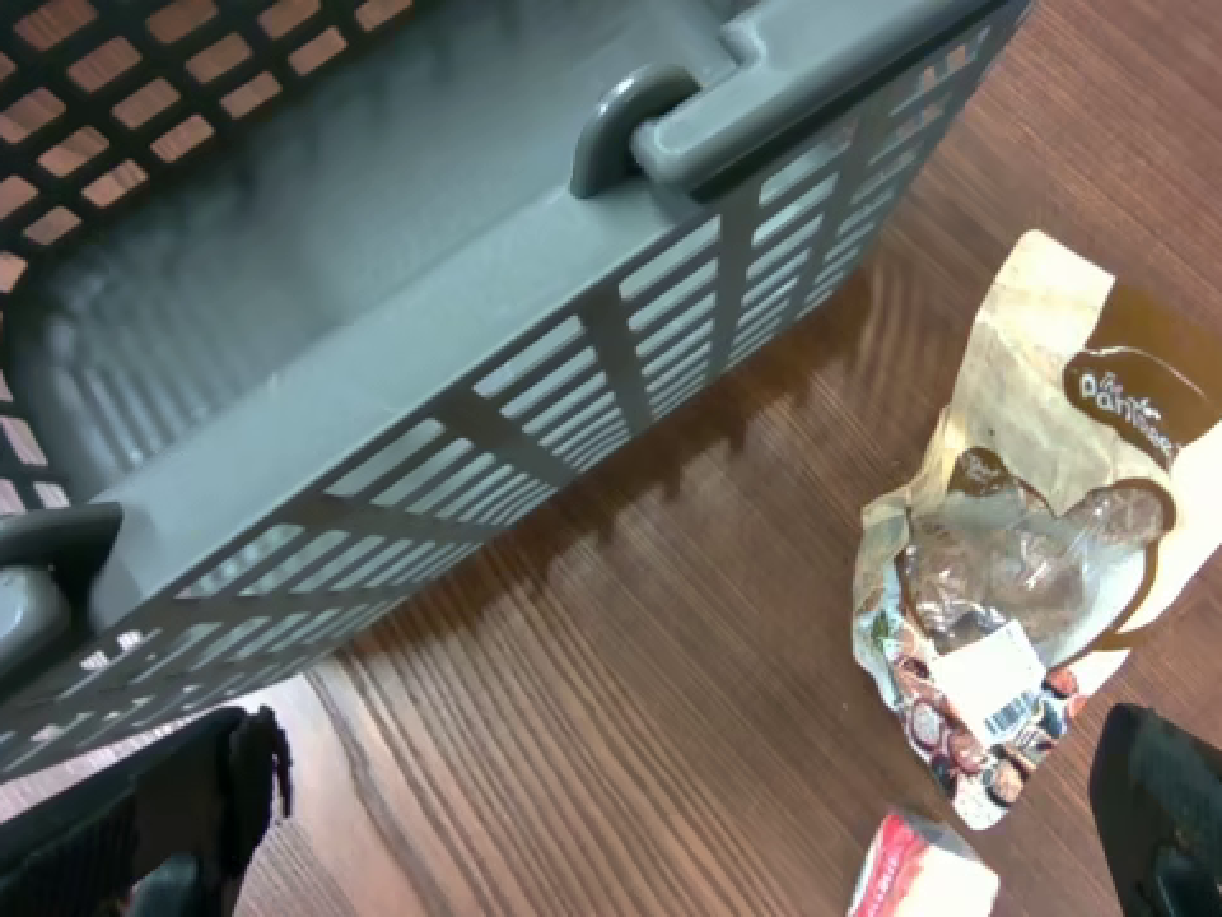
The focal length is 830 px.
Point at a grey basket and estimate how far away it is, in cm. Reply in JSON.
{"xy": [416, 238], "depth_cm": 37.9}
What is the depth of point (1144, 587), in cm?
35.8
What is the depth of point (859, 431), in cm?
38.0
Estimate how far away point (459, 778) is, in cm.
35.9
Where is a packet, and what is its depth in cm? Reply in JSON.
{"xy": [1118, 441], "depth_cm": 33.4}
